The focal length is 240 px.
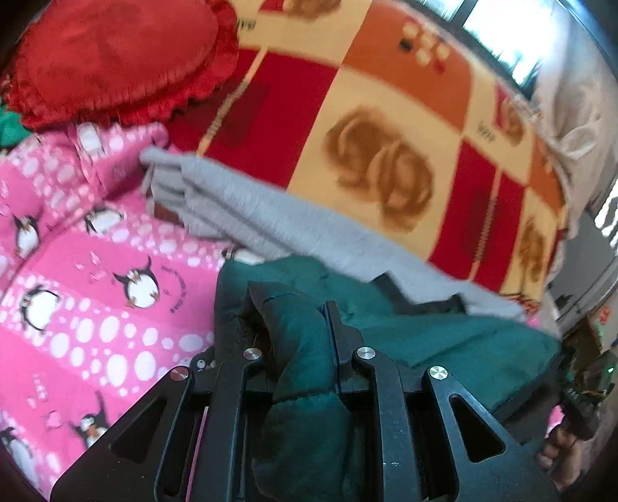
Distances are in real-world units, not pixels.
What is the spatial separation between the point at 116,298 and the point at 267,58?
400mm

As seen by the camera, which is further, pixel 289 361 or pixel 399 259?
pixel 399 259

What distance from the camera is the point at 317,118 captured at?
12.41 inches

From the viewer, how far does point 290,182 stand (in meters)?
0.33

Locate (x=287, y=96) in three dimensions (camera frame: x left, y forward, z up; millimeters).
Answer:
(28, 308, 239)

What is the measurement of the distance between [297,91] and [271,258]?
259 mm

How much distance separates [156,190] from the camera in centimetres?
23.0

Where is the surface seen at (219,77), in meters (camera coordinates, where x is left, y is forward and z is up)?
(0.140, 0.288, 0.283)

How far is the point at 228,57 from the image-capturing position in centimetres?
28.7

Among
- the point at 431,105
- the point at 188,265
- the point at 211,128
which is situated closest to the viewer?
the point at 188,265

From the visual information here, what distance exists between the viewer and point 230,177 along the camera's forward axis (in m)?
0.25

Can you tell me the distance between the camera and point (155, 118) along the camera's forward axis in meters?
0.24

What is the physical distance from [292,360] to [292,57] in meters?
0.42

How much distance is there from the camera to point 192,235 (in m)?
0.25

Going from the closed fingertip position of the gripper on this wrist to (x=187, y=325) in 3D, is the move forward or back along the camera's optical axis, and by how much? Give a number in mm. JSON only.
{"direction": "forward", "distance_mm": 38}

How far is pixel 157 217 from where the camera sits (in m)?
0.24

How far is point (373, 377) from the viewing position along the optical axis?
7.0 centimetres

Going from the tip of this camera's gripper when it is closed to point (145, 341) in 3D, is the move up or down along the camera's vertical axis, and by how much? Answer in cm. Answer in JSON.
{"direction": "down", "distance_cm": 3.2}

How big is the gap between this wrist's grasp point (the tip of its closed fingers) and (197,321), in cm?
10.1

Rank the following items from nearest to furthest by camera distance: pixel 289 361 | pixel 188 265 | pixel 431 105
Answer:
pixel 289 361
pixel 188 265
pixel 431 105

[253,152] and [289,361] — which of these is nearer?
[289,361]

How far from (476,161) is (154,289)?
1.812ft

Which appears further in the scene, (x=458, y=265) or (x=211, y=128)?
(x=458, y=265)

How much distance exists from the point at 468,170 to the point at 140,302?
53.6 cm

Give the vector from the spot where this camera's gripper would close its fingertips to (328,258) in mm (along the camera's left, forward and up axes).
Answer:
(-27, 155, 28)

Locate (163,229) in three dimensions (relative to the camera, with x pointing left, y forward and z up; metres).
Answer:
(0.167, 0.242, 0.028)

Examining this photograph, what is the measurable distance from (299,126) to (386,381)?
337 millimetres
